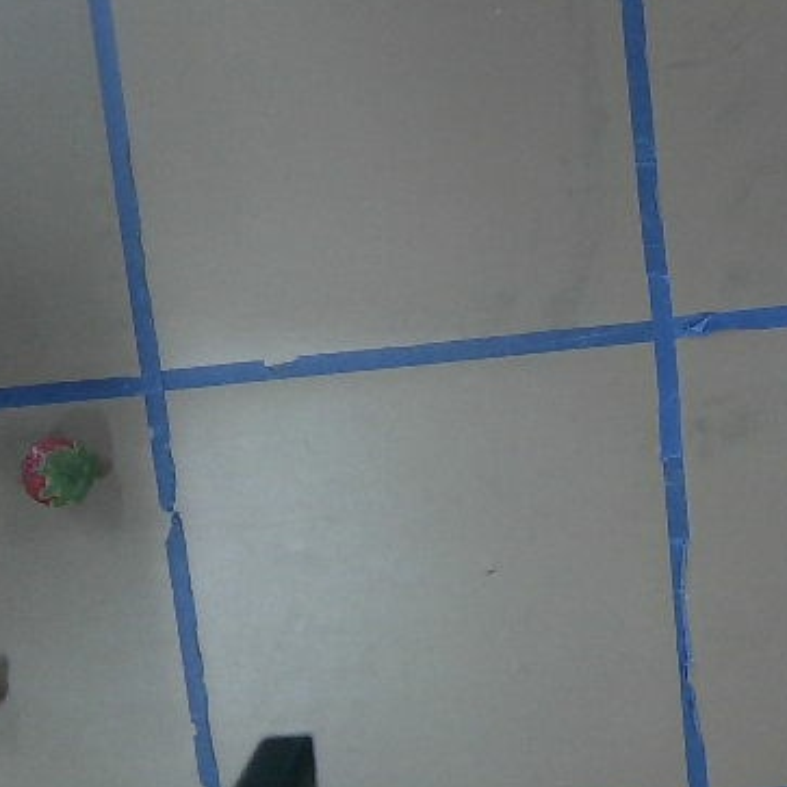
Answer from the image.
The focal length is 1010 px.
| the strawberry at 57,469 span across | 3.0cm |
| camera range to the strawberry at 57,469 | 45.9cm |
